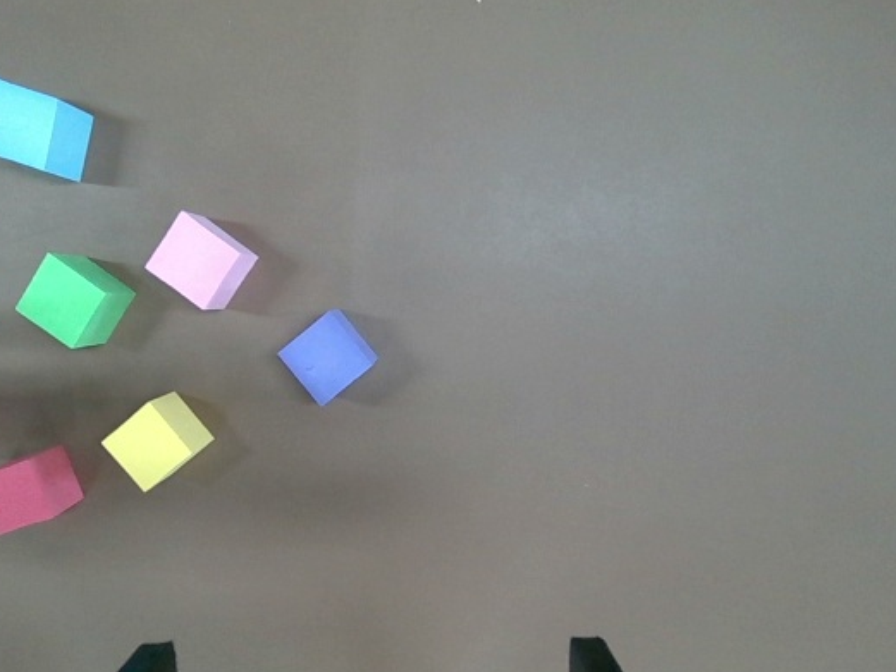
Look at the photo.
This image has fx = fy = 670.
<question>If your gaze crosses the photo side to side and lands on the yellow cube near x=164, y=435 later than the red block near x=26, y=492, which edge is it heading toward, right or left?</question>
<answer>right</answer>
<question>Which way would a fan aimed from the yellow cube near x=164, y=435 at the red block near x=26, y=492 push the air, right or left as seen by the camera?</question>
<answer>left</answer>
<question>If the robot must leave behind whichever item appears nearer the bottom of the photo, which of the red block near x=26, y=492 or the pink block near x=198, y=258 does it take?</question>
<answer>the pink block</answer>
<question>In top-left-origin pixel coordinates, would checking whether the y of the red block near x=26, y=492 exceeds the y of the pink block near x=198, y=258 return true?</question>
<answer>yes</answer>
